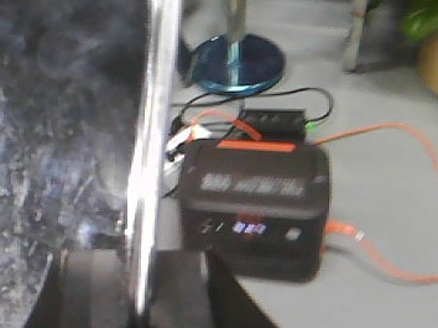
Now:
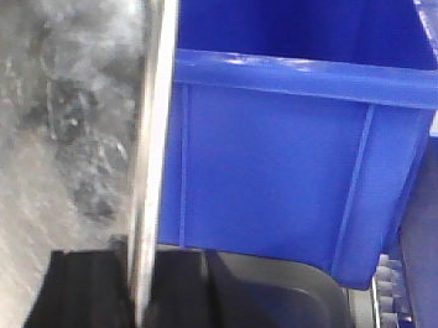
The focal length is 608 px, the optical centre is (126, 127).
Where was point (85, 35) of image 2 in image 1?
[84, 33]
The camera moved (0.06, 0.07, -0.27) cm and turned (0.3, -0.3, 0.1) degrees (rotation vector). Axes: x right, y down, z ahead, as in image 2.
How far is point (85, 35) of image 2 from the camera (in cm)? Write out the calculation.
In image 1: (84, 33)
Lens distortion: small
Without the rotation = (84, 33) rotated by (-0.3, 0.3, -0.1) degrees = (87, 36)
Shift in x = 87 − 85 = 2 px, too small to triangulate
Depth ≈ 15.4 cm
